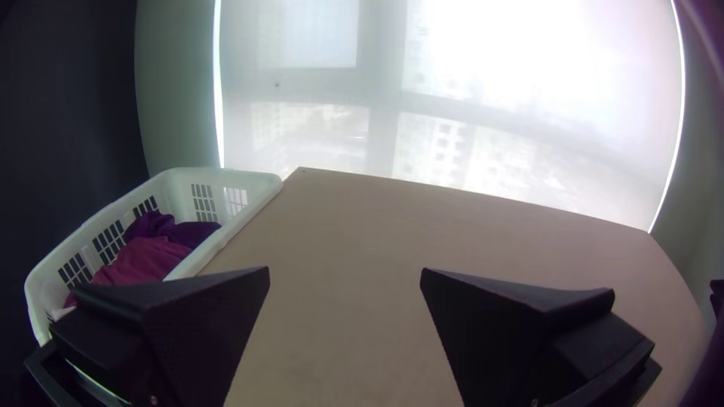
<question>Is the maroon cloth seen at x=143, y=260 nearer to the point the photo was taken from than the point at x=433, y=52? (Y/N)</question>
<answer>Y</answer>
